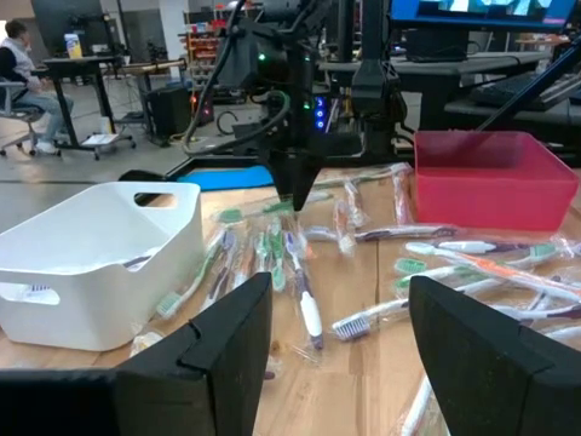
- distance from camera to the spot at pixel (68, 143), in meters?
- approximately 3.449 meters
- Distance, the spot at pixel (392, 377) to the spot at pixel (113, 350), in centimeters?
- approximately 23.7 centimeters
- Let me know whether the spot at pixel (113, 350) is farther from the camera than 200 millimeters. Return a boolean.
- true
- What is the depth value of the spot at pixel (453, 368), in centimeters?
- approximately 8.0 centimeters
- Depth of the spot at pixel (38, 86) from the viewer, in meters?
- approximately 3.574 meters
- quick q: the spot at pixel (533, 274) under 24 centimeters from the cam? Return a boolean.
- false
